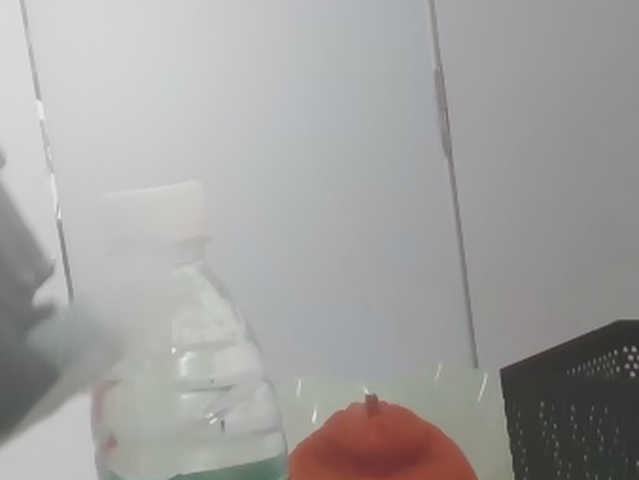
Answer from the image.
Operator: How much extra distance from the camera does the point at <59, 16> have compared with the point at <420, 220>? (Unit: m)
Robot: 0.217 m
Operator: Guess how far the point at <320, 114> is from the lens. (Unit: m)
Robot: 0.691 m
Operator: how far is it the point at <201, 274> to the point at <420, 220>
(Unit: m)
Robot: 0.317 m
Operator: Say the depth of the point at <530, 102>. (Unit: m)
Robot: 0.586 m
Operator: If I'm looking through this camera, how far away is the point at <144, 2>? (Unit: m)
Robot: 0.793 m
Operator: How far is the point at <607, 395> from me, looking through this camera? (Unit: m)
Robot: 0.319 m
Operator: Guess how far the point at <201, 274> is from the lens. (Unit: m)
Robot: 0.348 m
